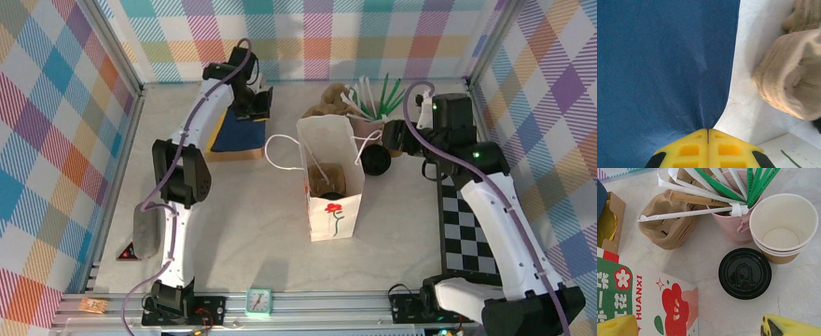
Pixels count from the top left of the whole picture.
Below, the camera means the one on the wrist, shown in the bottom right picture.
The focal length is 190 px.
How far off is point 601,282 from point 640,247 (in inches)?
12.62

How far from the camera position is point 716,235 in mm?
423

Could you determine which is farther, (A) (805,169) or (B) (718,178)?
(A) (805,169)

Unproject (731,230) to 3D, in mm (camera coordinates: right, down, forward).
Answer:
(40, -38, 343)

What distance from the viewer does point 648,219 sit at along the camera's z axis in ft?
0.73

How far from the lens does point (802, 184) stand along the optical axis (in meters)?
0.41

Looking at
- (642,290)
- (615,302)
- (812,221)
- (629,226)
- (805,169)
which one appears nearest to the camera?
(615,302)

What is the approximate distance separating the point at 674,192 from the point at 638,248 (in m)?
0.26

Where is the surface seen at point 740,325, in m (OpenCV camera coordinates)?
(0.058, 0.134, 0.345)

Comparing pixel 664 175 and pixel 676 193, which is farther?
pixel 664 175

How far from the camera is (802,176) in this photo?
41.2 cm

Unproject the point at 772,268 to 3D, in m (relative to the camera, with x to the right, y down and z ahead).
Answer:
(0.120, 0.032, 0.364)

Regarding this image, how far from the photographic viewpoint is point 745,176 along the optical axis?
0.33 metres

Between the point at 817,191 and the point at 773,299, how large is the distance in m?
0.24

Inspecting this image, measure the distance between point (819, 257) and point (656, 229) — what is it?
1.087 ft

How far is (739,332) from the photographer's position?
0.34 metres

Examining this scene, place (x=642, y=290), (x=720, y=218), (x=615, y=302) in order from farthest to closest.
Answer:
(x=720, y=218) > (x=642, y=290) > (x=615, y=302)

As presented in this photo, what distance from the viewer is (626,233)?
50.6 cm

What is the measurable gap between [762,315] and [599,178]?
2.278ft

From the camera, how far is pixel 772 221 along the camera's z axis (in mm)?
335

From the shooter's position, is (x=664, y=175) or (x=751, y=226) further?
(x=664, y=175)

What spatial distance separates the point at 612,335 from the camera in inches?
2.63

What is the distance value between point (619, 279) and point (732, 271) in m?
0.21
